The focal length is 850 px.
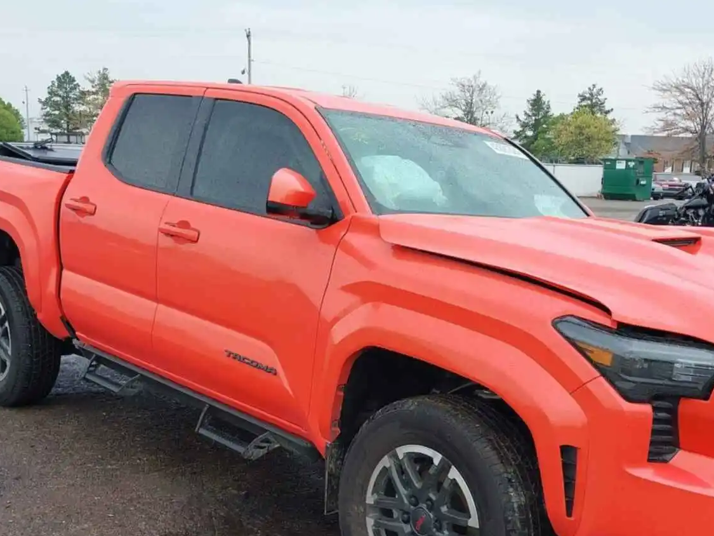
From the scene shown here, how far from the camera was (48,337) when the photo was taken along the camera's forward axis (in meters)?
5.17

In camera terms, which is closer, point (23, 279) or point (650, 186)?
point (23, 279)

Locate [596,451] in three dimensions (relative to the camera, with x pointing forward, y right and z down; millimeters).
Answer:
(2418, 694, 530)

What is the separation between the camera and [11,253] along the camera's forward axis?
5.63 metres

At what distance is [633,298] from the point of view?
2.53 m

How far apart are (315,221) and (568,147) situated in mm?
74709

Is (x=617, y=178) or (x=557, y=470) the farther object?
(x=617, y=178)

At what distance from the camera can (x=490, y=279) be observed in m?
2.76

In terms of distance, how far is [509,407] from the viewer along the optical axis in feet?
9.62

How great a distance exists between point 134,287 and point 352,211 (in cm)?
144

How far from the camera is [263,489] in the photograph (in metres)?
4.32

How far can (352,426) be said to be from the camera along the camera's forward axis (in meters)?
3.31

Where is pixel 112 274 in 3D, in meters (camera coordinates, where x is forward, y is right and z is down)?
(4.31, -1.24, 0.03)

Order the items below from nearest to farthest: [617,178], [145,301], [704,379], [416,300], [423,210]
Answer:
1. [704,379]
2. [416,300]
3. [423,210]
4. [145,301]
5. [617,178]

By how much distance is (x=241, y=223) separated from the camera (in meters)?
3.66

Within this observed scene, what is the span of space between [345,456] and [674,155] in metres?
72.9

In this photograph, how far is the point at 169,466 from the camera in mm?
4568

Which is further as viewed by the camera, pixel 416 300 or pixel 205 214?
pixel 205 214

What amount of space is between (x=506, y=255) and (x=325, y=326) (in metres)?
0.78

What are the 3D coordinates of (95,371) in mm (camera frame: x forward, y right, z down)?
(4752, -1479, 584)

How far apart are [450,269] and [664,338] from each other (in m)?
0.74

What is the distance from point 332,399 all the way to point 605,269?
1.12 meters

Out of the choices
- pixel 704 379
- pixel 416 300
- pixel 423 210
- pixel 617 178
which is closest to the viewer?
pixel 704 379
